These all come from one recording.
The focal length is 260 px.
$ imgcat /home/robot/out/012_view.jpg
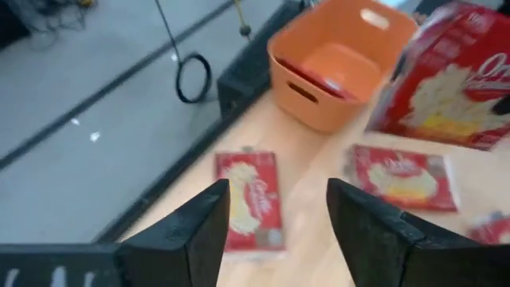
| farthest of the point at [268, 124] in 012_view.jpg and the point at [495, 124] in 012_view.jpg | point at [268, 124] in 012_view.jpg |
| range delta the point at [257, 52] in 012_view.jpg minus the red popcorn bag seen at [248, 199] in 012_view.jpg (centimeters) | 56.7 |
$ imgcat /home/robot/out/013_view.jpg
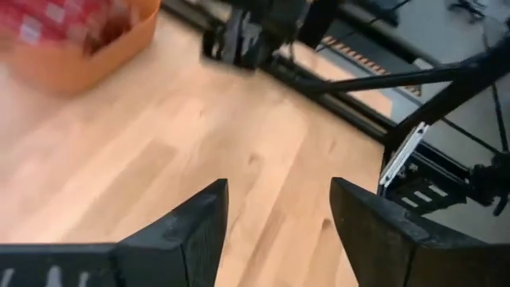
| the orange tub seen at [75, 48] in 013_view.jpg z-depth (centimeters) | 34.1 |
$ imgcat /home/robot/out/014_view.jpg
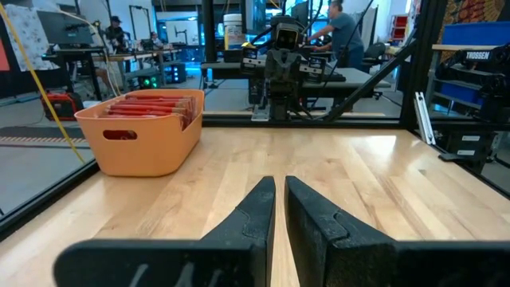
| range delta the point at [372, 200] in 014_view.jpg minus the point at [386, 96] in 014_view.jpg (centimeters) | -447.4 |
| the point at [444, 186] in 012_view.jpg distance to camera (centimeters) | 42.8 |
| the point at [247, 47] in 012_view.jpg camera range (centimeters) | 97.8 |
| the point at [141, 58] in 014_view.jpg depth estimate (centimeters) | 462.8 |
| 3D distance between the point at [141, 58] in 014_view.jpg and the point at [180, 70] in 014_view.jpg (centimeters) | 82.5 |
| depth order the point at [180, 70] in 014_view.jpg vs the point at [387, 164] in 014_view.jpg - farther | point at [180, 70] in 014_view.jpg |
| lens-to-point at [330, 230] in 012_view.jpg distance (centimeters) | 39.8 |
